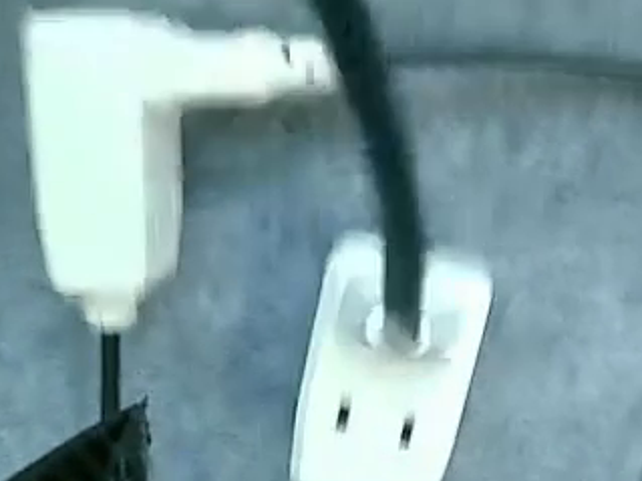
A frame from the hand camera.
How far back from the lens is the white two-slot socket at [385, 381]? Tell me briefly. Around 17.0cm.
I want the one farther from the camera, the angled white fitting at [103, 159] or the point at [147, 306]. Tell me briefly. It would be the point at [147, 306].
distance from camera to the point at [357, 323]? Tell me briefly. Looks like 17.0cm.
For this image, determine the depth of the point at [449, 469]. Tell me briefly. That's 19.5cm.
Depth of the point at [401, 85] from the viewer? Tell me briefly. The depth is 17.9cm.
